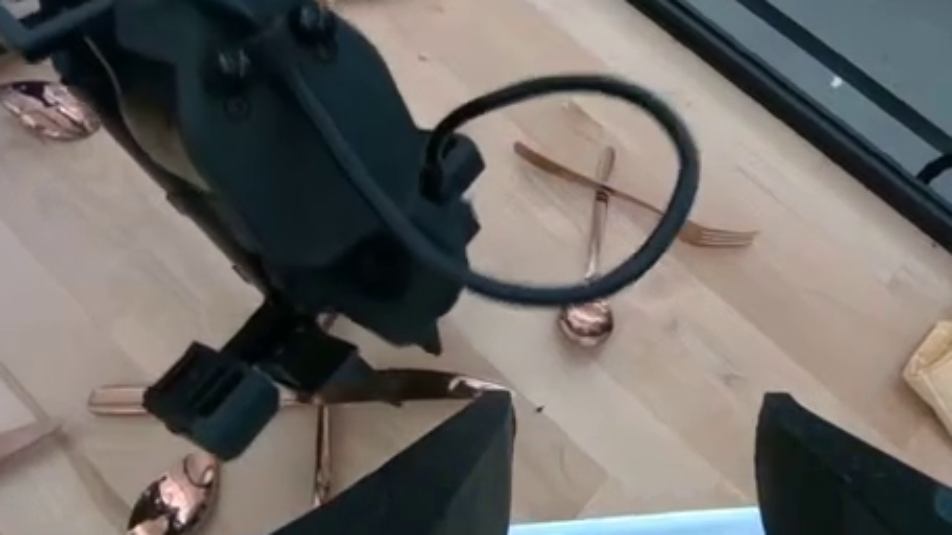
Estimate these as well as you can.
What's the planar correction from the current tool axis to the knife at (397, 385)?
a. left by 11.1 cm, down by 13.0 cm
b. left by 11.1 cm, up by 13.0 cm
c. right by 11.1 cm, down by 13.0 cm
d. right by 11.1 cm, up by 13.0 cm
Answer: a
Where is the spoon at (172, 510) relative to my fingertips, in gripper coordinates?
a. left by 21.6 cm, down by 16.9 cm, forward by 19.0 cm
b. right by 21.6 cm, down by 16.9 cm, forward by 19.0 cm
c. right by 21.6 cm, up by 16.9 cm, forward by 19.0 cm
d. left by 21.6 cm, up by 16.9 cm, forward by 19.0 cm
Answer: a
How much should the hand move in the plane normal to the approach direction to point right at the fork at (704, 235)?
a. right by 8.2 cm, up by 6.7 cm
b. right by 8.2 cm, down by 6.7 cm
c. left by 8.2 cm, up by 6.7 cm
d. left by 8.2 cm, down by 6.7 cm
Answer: b
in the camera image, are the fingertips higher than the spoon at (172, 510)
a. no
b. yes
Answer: b
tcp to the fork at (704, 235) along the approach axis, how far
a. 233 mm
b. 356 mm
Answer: b
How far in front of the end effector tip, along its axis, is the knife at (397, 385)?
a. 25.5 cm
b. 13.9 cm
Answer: a
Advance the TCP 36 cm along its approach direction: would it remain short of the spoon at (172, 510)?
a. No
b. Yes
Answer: a
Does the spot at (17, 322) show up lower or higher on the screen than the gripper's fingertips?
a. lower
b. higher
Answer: b
